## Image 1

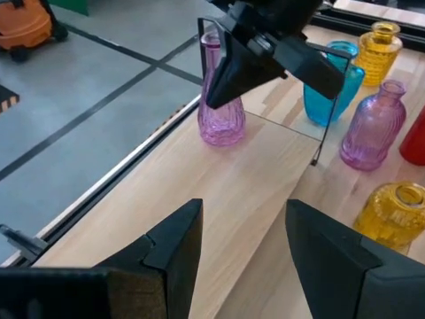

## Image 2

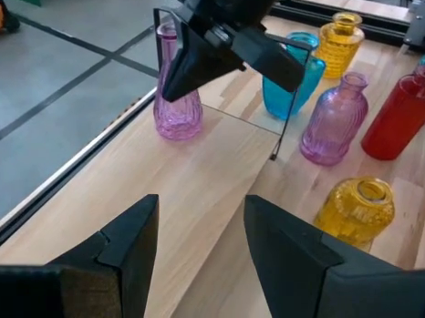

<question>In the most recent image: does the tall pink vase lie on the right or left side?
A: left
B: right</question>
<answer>B</answer>
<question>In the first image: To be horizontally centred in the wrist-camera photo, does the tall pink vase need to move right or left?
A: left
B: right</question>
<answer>A</answer>
